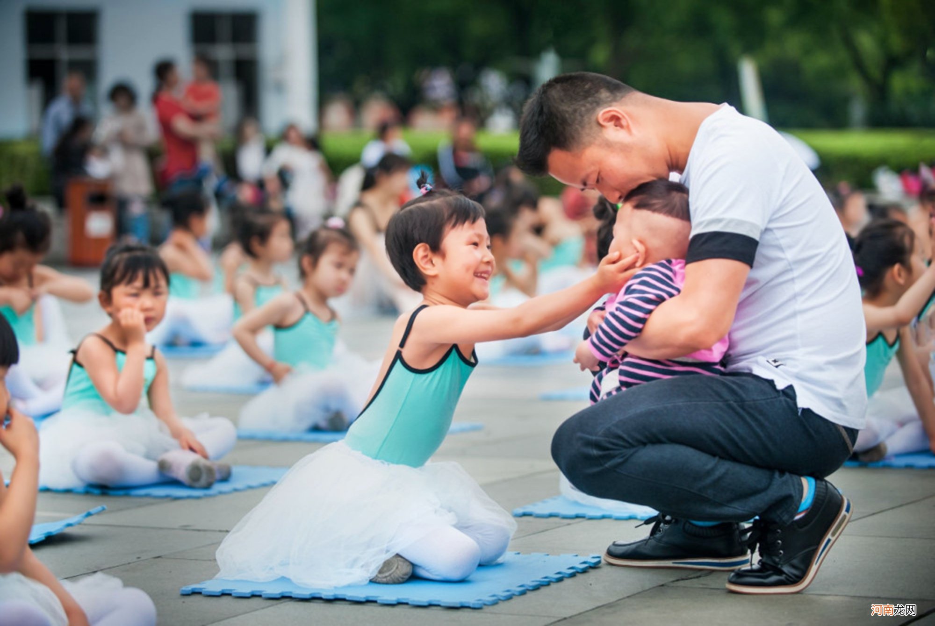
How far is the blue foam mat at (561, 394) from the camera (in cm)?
804.7
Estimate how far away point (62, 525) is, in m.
4.621
